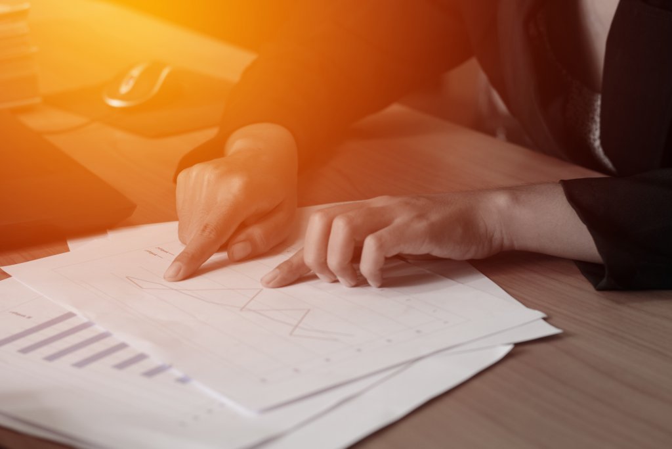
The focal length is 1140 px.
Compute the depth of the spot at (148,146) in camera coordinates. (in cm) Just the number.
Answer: 117.7
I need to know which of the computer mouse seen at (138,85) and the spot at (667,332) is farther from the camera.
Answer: computer mouse seen at (138,85)
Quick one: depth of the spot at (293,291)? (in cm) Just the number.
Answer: 84.5
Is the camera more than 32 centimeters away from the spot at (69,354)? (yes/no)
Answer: yes
